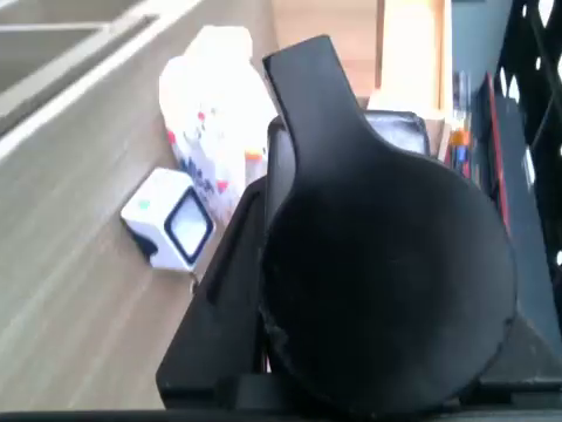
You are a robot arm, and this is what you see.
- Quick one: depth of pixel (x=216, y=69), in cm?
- About 48.9 centimetres
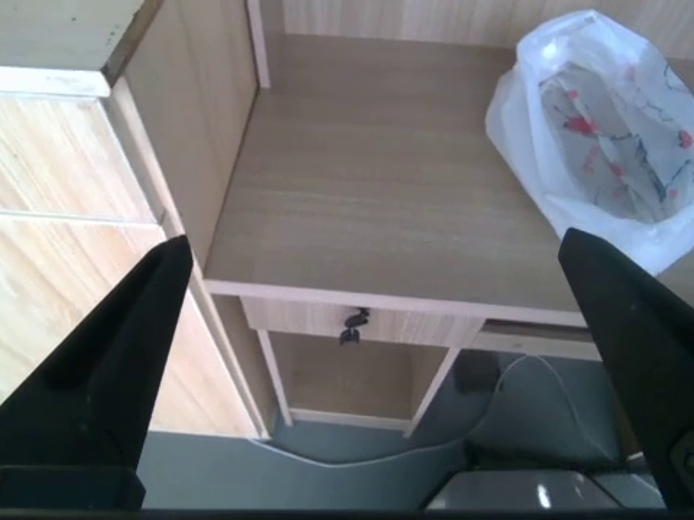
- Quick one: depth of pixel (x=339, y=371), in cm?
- About 102.2 centimetres
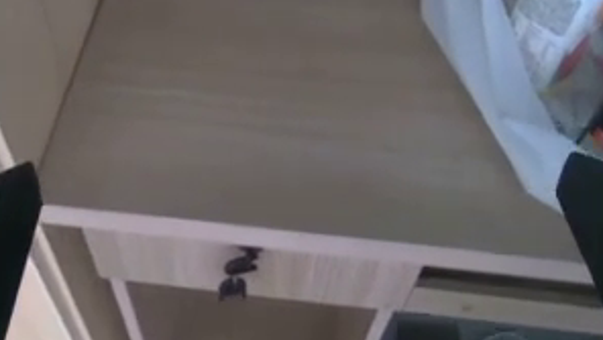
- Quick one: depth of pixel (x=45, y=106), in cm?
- About 50.5 centimetres
